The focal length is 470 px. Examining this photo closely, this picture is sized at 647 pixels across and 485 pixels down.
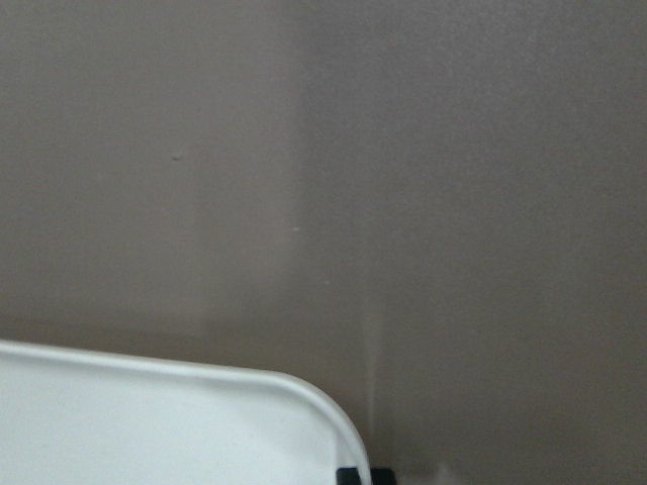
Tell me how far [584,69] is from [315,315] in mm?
115

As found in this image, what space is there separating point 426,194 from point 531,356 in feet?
0.20

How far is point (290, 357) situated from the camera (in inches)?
6.61

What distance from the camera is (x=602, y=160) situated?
0.454ft

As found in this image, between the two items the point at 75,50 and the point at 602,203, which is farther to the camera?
the point at 75,50

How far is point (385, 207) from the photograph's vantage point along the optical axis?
0.16 m

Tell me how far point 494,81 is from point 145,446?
184 millimetres

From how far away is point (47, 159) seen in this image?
192 millimetres

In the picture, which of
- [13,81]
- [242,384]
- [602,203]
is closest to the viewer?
[602,203]

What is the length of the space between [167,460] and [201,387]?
0.04 meters

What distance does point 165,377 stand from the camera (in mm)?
179

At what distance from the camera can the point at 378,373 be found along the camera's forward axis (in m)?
0.16

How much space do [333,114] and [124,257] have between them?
99mm

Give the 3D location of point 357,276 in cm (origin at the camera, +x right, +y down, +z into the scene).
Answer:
(1.1, 1.2, 16.0)

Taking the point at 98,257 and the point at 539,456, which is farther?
the point at 98,257

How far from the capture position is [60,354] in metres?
0.19

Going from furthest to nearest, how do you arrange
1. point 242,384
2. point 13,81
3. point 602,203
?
point 13,81, point 242,384, point 602,203

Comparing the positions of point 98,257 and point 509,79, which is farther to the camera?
point 98,257

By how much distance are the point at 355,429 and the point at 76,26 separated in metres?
0.19

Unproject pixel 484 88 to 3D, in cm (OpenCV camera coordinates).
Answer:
(5.0, -4.8, 14.6)

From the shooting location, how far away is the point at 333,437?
6.47 inches

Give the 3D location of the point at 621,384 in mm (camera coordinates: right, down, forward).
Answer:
(89, 43, 140)

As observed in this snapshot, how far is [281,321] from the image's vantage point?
0.552ft
